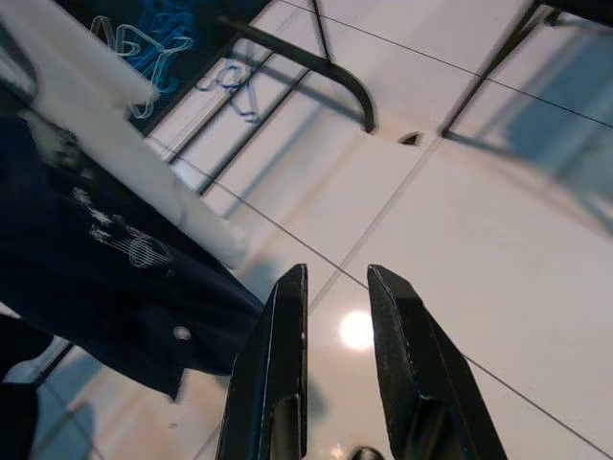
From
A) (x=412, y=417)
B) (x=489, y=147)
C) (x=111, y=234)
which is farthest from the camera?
(x=489, y=147)

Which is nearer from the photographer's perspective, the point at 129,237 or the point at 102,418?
the point at 129,237

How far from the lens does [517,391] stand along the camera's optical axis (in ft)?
2.069

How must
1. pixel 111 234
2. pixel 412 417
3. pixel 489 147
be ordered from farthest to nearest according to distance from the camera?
pixel 489 147 → pixel 111 234 → pixel 412 417

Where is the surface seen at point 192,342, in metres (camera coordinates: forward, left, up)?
(0.392, 0.115, -0.117)

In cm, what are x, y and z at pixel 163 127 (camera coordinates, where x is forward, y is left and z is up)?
(108.4, 40.3, 28.3)

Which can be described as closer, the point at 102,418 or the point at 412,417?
the point at 412,417

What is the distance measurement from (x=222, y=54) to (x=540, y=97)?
830mm

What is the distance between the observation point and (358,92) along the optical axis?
816mm

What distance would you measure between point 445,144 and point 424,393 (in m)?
0.832

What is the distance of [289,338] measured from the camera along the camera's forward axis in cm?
7.6

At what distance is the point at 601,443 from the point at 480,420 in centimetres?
71.9

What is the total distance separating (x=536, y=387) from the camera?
0.625 metres

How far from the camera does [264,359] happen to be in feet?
0.237

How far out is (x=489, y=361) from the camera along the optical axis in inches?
25.93

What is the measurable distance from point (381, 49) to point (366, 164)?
319 millimetres

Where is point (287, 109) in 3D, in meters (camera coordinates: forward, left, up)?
(0.977, 0.046, 0.300)

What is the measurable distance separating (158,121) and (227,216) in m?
0.419

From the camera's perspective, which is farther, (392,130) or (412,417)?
(392,130)

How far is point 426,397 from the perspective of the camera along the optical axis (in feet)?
0.217

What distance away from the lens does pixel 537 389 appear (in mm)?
623

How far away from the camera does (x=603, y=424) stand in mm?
584

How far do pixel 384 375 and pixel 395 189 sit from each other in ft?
2.518
